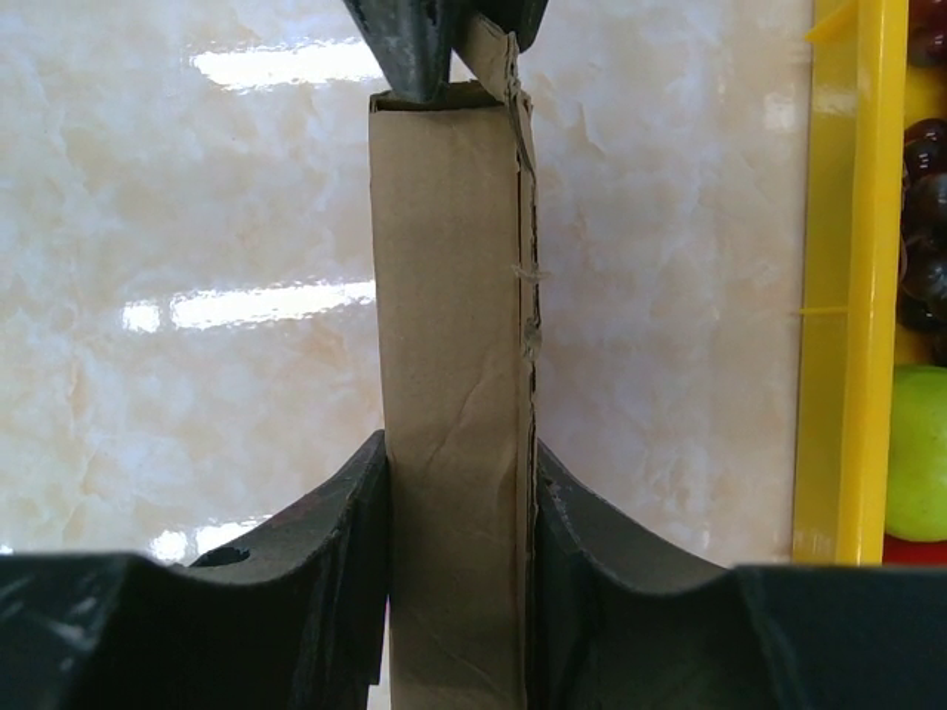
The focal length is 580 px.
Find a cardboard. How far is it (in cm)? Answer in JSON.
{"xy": [452, 159], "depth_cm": 11.1}
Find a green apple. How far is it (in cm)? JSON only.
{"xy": [915, 516], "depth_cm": 22.7}
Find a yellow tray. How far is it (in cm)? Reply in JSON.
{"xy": [866, 96], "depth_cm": 21.6}
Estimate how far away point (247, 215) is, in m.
0.261
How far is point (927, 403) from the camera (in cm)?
22.5
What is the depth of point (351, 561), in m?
0.086
